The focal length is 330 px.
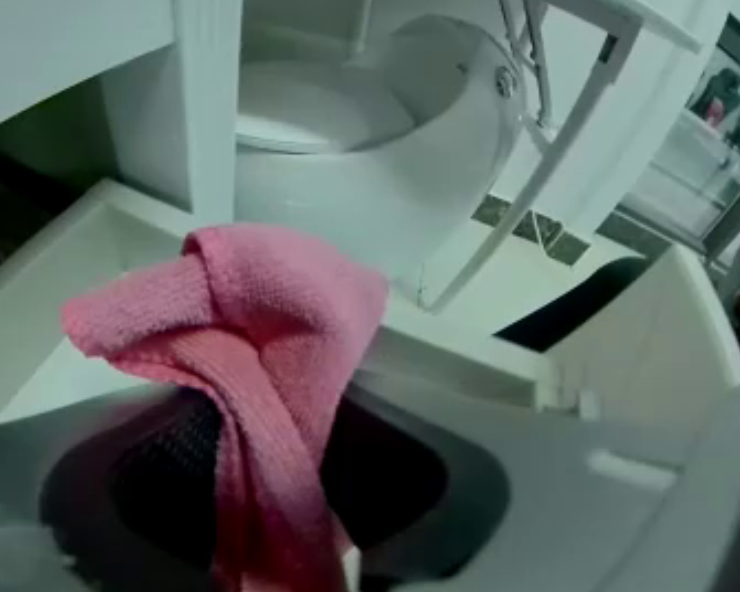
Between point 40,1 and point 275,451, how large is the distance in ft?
0.393

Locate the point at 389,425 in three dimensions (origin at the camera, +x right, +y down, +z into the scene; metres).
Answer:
(0.005, 0.028, 0.076)

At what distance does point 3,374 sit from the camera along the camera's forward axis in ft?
0.307

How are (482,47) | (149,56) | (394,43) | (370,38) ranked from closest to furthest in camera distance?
(149,56), (482,47), (394,43), (370,38)

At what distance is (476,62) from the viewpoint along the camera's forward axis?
1.486 feet

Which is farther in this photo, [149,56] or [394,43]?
[394,43]

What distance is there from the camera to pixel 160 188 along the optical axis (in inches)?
5.38

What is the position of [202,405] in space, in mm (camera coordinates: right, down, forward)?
(-38, 28, 75)

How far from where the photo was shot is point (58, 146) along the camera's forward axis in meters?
0.126

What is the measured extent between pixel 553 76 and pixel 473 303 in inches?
26.49

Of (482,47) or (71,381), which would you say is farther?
(482,47)

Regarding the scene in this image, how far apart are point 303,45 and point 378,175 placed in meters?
0.573

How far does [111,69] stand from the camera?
0.287 ft

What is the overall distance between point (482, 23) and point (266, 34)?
0.597 m

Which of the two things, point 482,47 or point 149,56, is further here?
point 482,47

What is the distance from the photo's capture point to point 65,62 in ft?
0.142

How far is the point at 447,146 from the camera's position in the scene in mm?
503

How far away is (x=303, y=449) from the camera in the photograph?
0.084 m

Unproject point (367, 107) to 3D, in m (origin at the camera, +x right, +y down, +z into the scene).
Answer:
(0.012, -0.310, 0.511)

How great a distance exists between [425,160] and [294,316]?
0.492 m

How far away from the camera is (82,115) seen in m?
0.108

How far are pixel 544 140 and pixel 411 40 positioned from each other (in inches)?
12.97

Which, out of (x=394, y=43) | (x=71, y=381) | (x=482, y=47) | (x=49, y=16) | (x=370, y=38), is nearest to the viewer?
(x=49, y=16)
